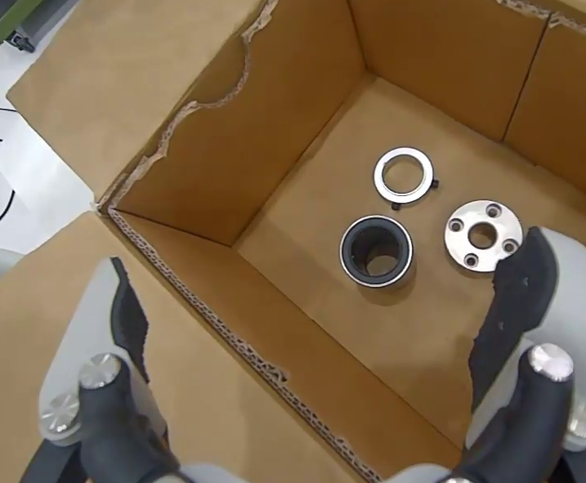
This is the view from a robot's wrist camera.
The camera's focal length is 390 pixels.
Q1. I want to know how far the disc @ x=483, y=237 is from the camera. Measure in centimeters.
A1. Approx. 29.6 cm

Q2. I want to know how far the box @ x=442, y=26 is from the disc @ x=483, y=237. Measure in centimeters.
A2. Approx. 15.7 cm

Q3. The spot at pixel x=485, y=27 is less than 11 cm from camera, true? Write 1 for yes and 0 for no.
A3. 0

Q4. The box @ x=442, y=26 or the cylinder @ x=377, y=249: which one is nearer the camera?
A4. The box

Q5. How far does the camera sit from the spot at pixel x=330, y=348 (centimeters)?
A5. Approx. 29.9 cm

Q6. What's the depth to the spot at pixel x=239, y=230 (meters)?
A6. Approx. 0.379 m

